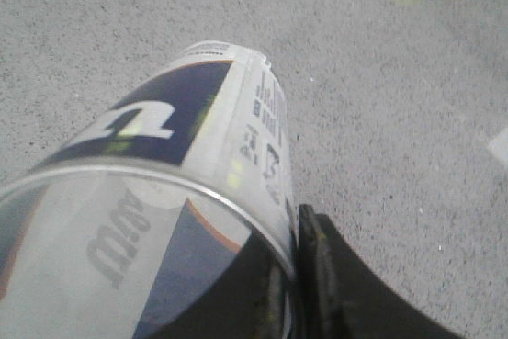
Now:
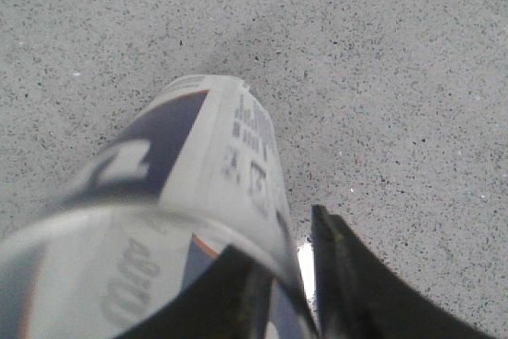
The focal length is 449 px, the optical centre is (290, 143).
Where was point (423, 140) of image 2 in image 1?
[390, 196]
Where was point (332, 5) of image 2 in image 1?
[322, 88]
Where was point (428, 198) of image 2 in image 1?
[394, 245]
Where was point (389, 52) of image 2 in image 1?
[365, 126]
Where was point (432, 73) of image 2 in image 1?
[399, 145]
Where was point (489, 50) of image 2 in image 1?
[445, 132]
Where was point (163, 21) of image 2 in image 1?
hidden
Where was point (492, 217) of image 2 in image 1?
[448, 265]
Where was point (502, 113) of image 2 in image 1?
[456, 181]
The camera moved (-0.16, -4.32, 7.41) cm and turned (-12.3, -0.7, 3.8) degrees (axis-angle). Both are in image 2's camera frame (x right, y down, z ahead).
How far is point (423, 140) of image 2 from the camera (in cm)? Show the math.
In image 1: (390, 196)
Lens distortion: small
Corrected for the turn = (390, 196) rotated by (12.3, 0.7, -3.8) degrees = (396, 92)
Parallax in y = 92 - 140 = -48 px
Pixels from centre = 92 - 143 = -51 px
Depth = (focal length * move down - pixels from centre * move ahead) / parallax = (449 * (-4.32) - (-51) * 7.41) / (-48) = (-1939.68 - (-377.91)) / (-48) = -1561.77 / (-48) = 32.5 cm
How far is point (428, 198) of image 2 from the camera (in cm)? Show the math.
In image 1: (394, 245)
Lens distortion: small
Corrected for the turn = (394, 245) rotated by (12.3, 0.7, -3.8) degrees = (401, 140)
Parallax in y = 140 - 198 = -58 px
Pixels from centre = 140 - 143 = -3 px
Depth = (focal length * move down - pixels from centre * move ahead) / parallax = (449 * (-4.32) - (-3) * 7.41) / (-58) = (-1939.68 - (-22.23)) / (-58) = -1917.45 / (-58) = 33.1 cm
